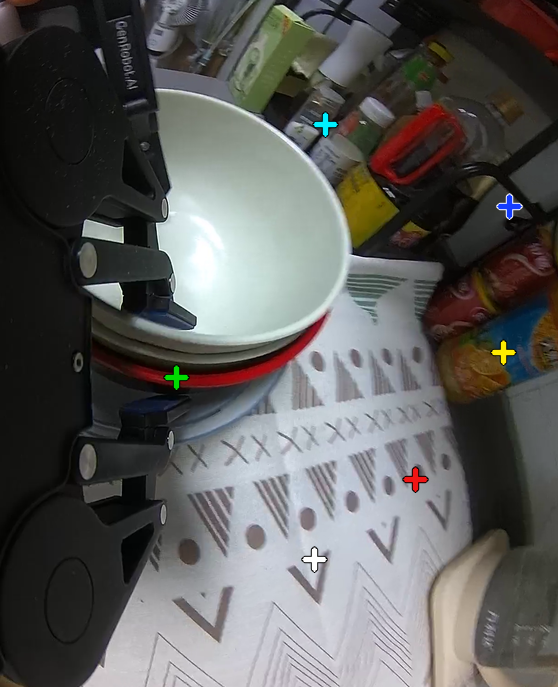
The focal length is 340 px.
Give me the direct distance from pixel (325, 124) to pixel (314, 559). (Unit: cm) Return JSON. {"answer_cm": 46.8}
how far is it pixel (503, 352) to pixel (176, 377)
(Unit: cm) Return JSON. {"answer_cm": 31.9}
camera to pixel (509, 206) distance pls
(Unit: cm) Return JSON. {"answer_cm": 31.2}
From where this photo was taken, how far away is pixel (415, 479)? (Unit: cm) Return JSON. {"answer_cm": 29.3}
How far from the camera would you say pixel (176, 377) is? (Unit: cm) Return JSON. {"answer_cm": 11.4}
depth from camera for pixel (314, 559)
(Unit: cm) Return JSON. {"answer_cm": 21.7}
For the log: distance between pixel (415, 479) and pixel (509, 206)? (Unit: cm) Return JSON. {"answer_cm": 32.4}
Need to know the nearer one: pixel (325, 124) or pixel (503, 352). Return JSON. {"answer": "pixel (503, 352)"}
